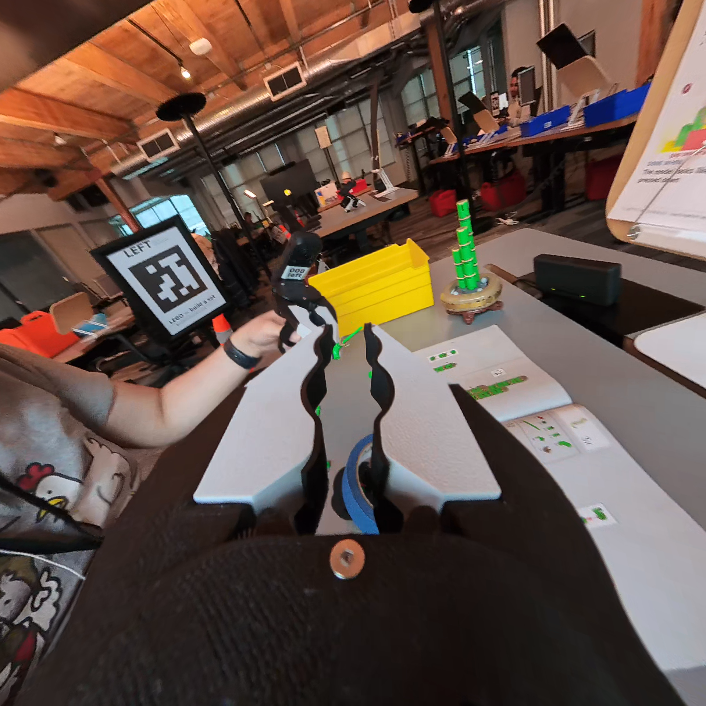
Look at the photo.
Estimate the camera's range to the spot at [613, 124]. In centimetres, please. 154.8
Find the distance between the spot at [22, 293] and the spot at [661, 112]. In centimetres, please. 696.8
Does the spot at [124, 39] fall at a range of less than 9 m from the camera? yes
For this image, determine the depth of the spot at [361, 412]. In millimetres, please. 433
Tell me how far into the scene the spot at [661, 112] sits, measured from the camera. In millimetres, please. 272
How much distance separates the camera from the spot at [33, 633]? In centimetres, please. 26.6
